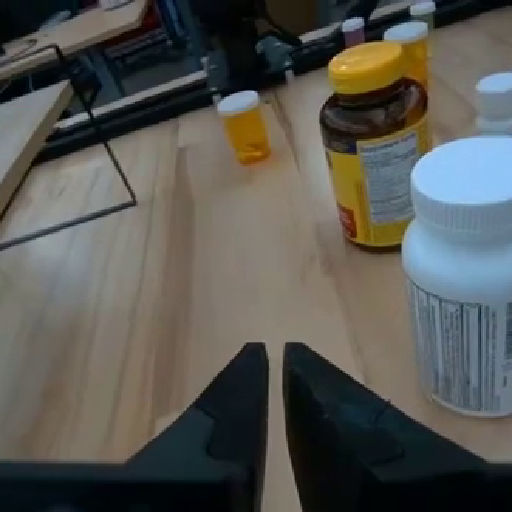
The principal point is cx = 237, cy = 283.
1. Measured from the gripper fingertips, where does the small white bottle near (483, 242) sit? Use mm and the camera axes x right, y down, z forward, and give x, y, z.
(88, -36, 89)
